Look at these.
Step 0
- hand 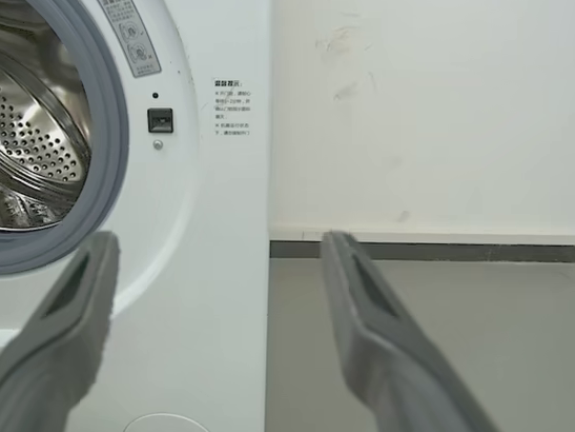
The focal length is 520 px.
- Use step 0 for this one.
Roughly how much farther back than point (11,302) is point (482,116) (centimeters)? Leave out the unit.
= 54.4
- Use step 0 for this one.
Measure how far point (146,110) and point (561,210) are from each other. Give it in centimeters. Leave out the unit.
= 100.4
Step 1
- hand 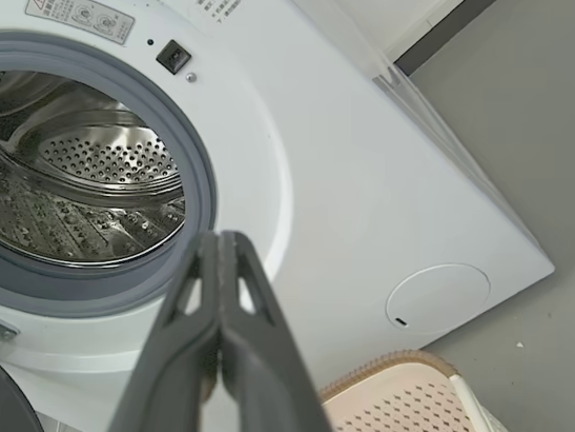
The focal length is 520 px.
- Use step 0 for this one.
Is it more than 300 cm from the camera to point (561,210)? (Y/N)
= N
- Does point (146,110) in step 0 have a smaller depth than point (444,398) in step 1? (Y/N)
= Y
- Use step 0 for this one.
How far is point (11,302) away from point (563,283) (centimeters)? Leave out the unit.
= 107.1
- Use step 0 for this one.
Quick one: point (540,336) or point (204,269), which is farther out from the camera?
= point (540,336)
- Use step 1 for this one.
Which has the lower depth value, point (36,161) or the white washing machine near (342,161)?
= white washing machine near (342,161)
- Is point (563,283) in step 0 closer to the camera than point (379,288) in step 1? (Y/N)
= N
